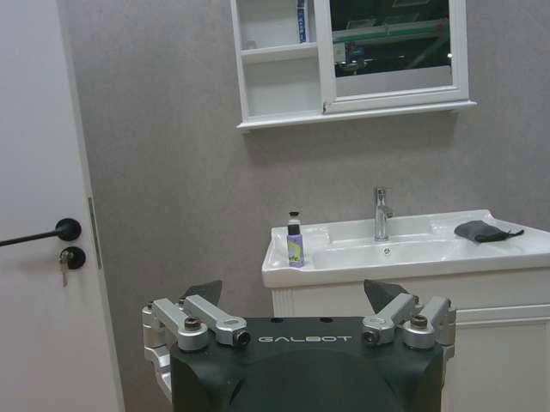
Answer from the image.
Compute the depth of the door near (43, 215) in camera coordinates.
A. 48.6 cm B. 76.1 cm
B
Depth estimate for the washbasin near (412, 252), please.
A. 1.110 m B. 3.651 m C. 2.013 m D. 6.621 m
A
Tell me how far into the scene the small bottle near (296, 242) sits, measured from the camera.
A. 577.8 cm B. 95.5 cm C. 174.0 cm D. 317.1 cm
B
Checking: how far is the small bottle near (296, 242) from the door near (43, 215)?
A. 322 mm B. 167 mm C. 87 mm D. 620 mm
D
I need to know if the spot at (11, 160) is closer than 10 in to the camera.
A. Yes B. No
B
